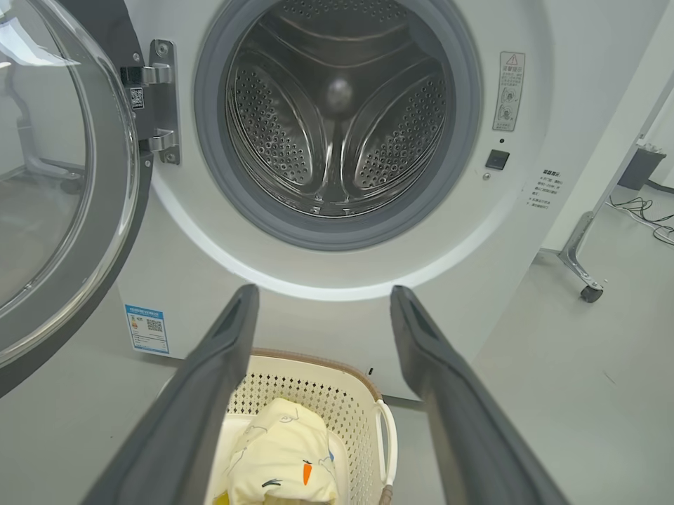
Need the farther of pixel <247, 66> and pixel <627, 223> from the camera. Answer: pixel <627, 223>
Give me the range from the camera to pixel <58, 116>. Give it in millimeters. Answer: 242 millimetres
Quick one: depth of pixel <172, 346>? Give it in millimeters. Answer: 569 millimetres
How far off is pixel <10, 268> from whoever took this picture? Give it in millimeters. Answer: 254 millimetres
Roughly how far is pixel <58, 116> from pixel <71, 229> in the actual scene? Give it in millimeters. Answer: 93 millimetres
